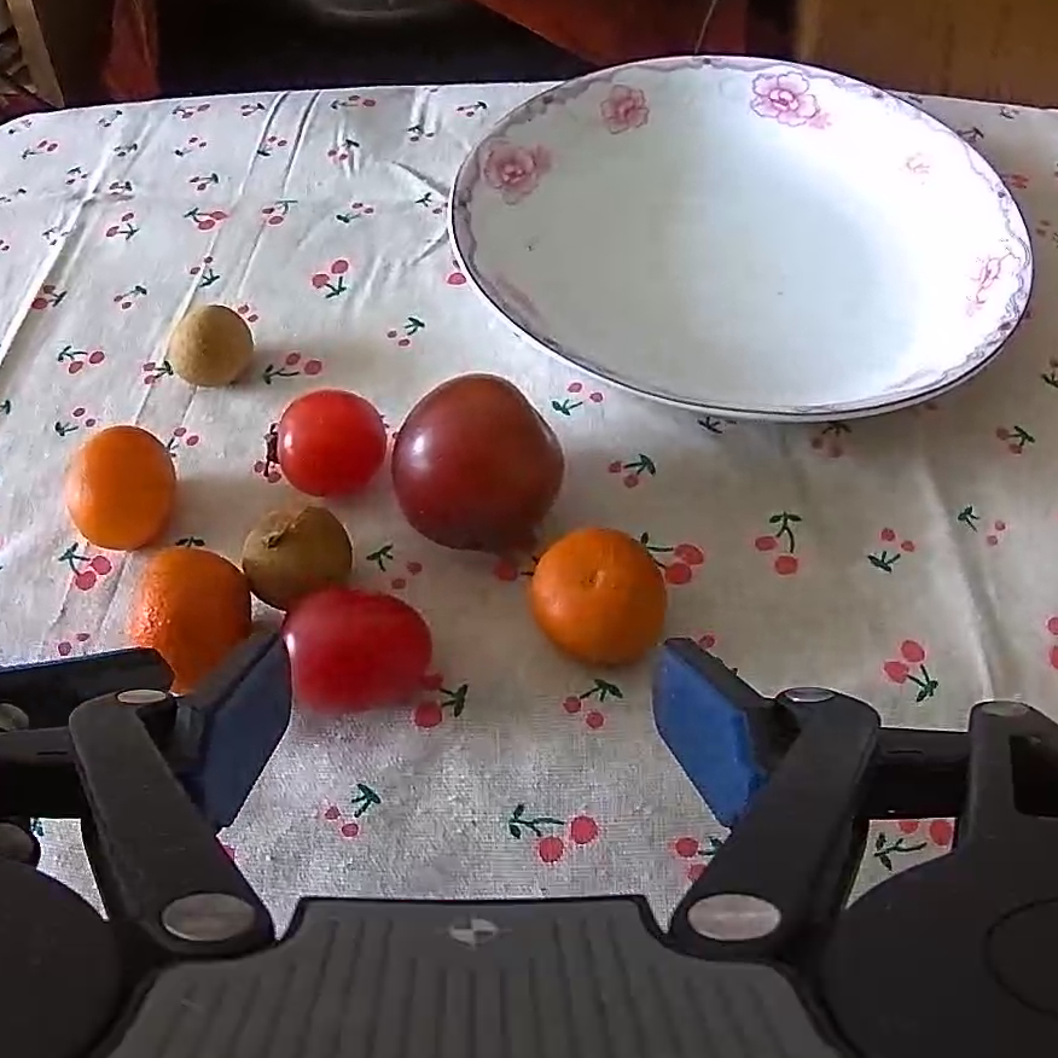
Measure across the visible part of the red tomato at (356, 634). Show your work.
Actual size ~ 2.6 cm
Endpoints: (350, 588), (367, 708)
Size in the image = sqrt((367 - 350)**2 + (708 - 588)**2) = 121 px
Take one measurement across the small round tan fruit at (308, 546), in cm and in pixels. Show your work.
Actual size ~ 2.5 cm
Endpoints: (246, 574), (345, 531)
Size in the image = sqrt((345 - 246)**2 + (574 - 531)**2) = 108 px
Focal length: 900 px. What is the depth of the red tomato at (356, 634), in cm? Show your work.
Depth = focal length * actual size / size in the image = 900 * 2.6 / 121 = 19.3 cm
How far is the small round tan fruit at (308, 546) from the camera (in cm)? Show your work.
Depth = focal length * actual size / size in the image = 900 * 2.5 / 108 = 20.8 cm
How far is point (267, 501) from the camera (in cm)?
23.9
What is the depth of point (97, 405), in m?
0.27
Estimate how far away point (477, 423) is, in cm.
20.4
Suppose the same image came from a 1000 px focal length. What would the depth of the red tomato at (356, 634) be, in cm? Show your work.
Depth = focal length * actual size / size in the image = 1000 * 2.6 / 121 = 21.5 cm
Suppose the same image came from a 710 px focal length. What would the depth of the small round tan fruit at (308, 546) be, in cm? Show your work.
Depth = focal length * actual size / size in the image = 710 * 2.5 / 108 = 16.4 cm
